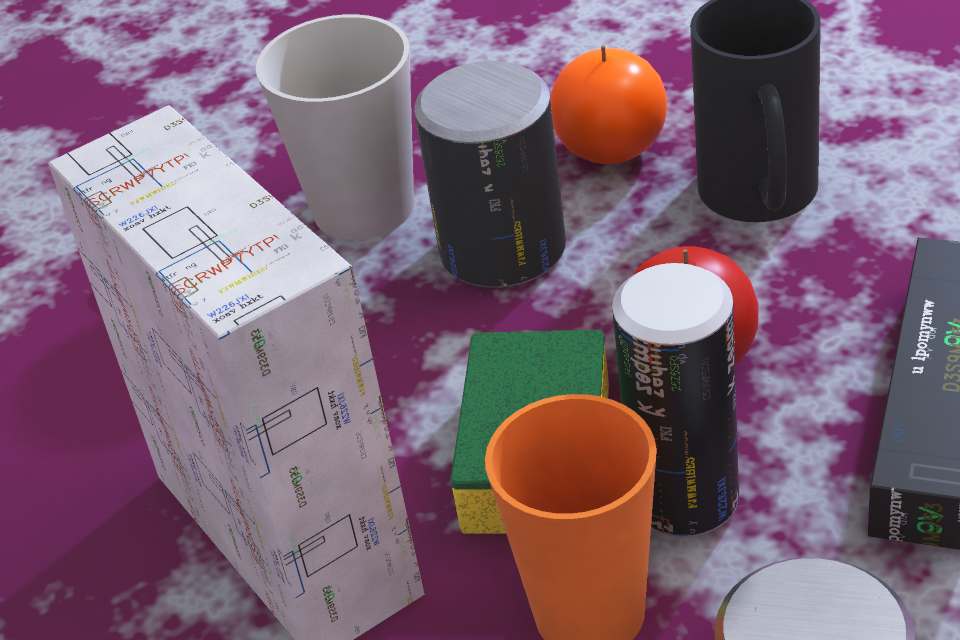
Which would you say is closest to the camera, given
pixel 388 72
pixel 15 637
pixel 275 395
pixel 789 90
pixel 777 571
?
pixel 275 395

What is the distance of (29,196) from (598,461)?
496mm

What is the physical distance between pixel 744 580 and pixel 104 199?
12.80 inches

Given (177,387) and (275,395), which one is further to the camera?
(177,387)

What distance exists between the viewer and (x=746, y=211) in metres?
1.002

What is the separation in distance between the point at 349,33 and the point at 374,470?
0.353 meters

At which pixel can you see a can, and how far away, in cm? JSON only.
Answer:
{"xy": [682, 390], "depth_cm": 76.7}

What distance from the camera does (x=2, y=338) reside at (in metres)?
1.009

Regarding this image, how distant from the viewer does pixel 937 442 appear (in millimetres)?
814

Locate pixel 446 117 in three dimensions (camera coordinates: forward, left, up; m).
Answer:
(0.930, 0.018, 0.108)

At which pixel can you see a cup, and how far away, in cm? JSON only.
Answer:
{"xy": [569, 475], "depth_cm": 78.9}

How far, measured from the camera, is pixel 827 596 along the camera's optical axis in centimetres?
75.7

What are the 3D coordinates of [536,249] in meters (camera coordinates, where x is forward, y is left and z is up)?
(0.974, -0.032, 0.039)

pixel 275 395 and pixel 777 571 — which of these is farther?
pixel 777 571

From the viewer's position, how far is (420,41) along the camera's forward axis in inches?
46.99

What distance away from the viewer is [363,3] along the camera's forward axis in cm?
124.0

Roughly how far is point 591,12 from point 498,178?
0.302m

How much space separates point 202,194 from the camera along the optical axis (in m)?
0.740

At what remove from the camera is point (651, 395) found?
2.538 feet
